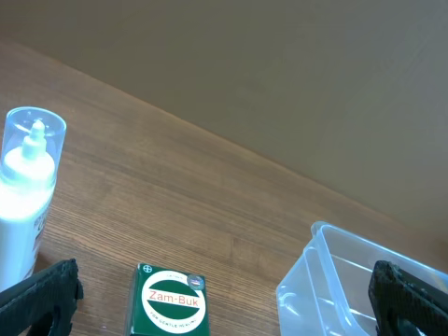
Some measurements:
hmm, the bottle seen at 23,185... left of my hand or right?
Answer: Easy: left.
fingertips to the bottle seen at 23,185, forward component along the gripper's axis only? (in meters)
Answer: About 0.068 meters.
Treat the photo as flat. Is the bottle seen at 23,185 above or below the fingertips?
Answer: In the photo, the bottle seen at 23,185 is above the fingertips.
